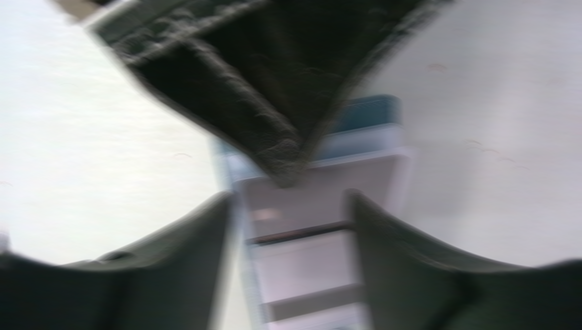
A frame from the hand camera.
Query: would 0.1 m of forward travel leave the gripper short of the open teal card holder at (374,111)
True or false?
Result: false
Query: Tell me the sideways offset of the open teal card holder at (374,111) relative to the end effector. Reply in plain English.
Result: 0.049 m to the right, roughly.
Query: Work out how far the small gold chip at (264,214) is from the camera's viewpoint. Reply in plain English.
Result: The small gold chip at (264,214) sits about 0.169 m away.
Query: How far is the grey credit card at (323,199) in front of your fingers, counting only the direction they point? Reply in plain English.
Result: Approx. 0.012 m.
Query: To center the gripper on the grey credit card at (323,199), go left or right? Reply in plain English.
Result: Going by the photo, right.
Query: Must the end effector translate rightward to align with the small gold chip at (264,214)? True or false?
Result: false
